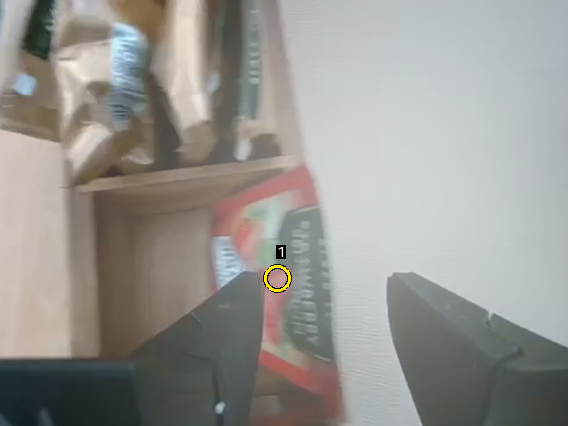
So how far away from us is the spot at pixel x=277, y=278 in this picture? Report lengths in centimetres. 11.3 centimetres
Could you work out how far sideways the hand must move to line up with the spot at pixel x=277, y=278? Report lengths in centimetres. 1.4 centimetres left
